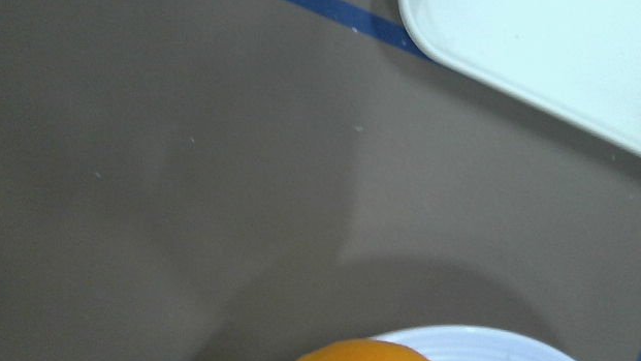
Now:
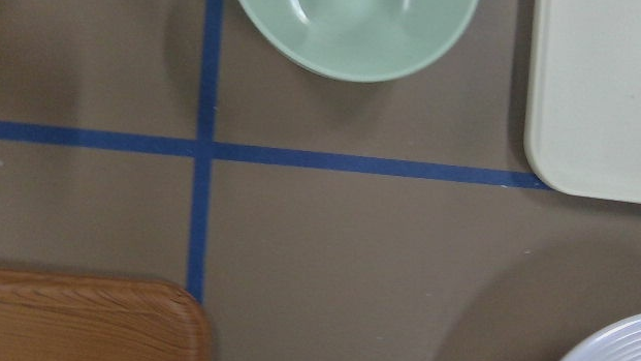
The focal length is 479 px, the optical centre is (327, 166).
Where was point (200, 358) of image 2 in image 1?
out of view
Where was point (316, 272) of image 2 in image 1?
[32, 55]
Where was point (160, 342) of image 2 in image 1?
out of view
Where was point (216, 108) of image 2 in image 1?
out of view
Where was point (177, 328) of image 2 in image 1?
out of view
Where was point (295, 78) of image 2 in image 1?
out of view
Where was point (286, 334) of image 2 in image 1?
out of view
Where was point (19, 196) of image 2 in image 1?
out of view
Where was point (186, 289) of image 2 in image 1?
out of view
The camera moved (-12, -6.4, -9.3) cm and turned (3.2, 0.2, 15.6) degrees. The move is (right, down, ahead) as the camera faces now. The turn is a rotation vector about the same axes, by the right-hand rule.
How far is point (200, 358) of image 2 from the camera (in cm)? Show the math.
Same point in image 1: out of view, so can't triangulate
Estimated depth ≈ 26.5 cm
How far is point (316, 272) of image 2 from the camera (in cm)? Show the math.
Same point in image 1: (32, 55)
Lens distortion: small
Without the rotation = (32, 55) rotated by (-3.2, -0.2, -15.6) degrees = (16, 165)
Shift in x = 16 − 316 = -300 px
Pixels from centre = 16 − 327 = -311 px
Depth = (focal length × move right − pixels from centre × move ahead) ÷ shift = (479 × (-12) − (-311) × (-9.3)) ÷ (-300) = (-5748 − 2892.3) ÷ (-300) = -8640.3 ÷ (-300) = 28.8 cm
